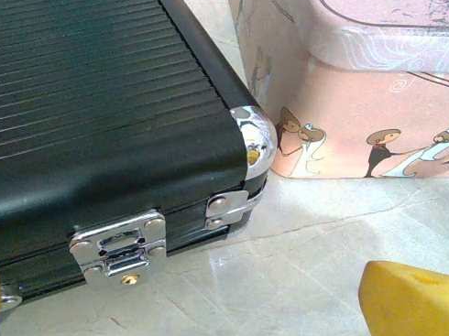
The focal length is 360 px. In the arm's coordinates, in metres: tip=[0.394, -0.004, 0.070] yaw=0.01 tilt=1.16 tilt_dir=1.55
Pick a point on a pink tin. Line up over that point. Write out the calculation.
Pink tin: pixel (363, 64)
Spot straight below the gripper: (169, 334)
Offset right in the picture ≈ 0.060 m
Offset up in the picture ≈ 0.063 m
Picture right, in the arm's axes = (cos(yaw), sin(yaw)) = (cos(0.01), sin(0.01)) = (1.000, 0.010)
Picture up, in the arm's axes = (-sin(yaw), cos(yaw)) = (-0.010, 1.000)
Move = offset right * picture right + offset up * picture up = 0.060 * (1.000, 0.010) + 0.063 * (-0.010, 1.000) = (0.059, 0.064) m
Goal = tip + move = (0.394, -0.004) + (0.059, 0.064) = (0.453, 0.060) m
Length of the move = sqrt(0.059^2 + 0.064^2) = 0.087 m
Lined up to begin with (within 0.02 m)? 0.087 >= 0.02, so no
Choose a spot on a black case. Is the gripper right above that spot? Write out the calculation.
Black case: pixel (43, 64)
Spot straight below the gripper: (169, 334)
Offset right in the picture ≈ -0.044 m
Offset up in the picture ≈ 0.063 m
Picture right, in the arm's axes = (cos(yaw), sin(yaw)) = (cos(0.01), sin(0.01)) = (1.000, 0.010)
Picture up, in the arm's axes = (-sin(yaw), cos(yaw)) = (-0.010, 1.000)
Move = offset right * picture right + offset up * picture up = -0.044 * (1.000, 0.010) + 0.063 * (-0.010, 1.000) = (-0.045, 0.063) m
Goal = tip + move = (0.394, -0.004) + (-0.045, 0.063) = (0.349, 0.059) m
Length of the move = sqrt((-0.045)^2 + 0.063^2) = 0.077 m
Lined up (within 0.02 m)? 0.077 >= 0.02, so no
